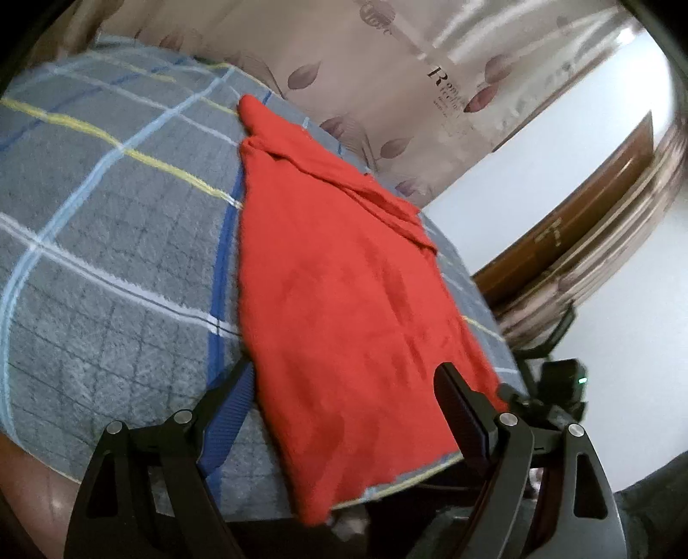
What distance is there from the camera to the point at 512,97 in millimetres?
473

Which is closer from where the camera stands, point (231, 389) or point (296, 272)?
point (231, 389)

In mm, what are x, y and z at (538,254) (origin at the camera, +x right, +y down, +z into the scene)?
(992, -183, 1074)

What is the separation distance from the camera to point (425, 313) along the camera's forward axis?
0.993 ft

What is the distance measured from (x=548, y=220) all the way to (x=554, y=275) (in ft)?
1.101

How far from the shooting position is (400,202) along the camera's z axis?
0.491 m

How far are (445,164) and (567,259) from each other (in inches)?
38.36

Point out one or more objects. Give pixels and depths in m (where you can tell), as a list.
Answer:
- bed (107, 257)
- red garment (344, 310): 0.190 m

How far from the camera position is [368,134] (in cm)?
56.5

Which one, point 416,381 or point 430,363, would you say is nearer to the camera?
point 416,381

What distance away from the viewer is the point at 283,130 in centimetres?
30.9

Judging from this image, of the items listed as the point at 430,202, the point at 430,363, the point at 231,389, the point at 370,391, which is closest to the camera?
the point at 231,389

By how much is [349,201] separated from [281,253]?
213 millimetres

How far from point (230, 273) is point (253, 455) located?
0.100 metres

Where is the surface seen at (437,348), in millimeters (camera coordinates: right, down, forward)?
(99, 62, 265)

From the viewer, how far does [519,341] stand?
4.545ft

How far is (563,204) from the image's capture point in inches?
32.82

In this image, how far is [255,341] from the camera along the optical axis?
0.122 m
